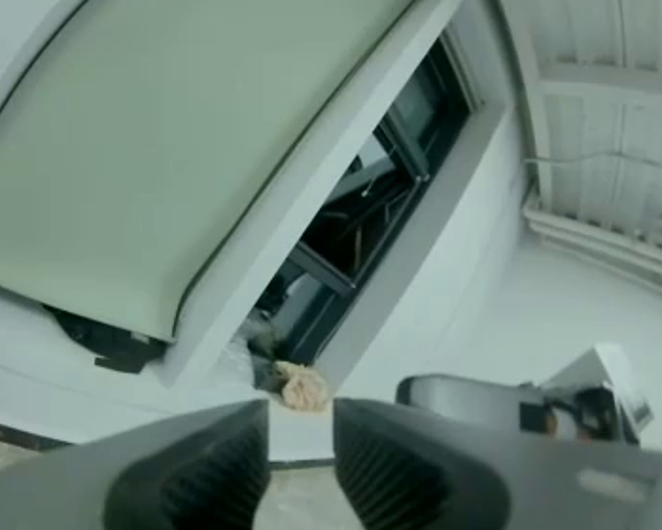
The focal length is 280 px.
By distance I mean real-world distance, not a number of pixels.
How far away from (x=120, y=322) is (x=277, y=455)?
1.03 m

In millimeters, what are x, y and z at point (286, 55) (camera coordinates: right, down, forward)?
(-123, -666, 771)

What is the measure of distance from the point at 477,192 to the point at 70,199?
1.83 m

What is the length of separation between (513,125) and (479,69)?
0.46 metres

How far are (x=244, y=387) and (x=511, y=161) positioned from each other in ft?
6.99

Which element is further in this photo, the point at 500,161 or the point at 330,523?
the point at 500,161

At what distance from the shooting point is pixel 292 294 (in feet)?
5.95

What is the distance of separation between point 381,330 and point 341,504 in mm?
1047

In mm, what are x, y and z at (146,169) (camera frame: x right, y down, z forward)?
(-491, -261, 643)

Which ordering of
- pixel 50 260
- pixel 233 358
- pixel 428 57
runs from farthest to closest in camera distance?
pixel 428 57
pixel 233 358
pixel 50 260

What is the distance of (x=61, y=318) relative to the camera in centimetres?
60.8

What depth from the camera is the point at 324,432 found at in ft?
4.79

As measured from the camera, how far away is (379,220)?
164.3cm

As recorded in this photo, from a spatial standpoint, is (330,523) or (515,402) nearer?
(515,402)

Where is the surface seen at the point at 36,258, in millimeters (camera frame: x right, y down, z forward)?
(-761, -15, 510)

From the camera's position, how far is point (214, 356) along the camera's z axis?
0.83m

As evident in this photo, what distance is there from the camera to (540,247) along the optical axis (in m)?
2.38

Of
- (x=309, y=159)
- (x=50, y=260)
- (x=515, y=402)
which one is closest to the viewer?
(x=515, y=402)

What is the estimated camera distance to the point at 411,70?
920 mm

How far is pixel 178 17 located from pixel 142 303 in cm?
84.5

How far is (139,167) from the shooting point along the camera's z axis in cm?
62.7

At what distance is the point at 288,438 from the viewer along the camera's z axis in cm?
126.2

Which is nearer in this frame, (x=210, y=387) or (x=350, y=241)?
(x=210, y=387)
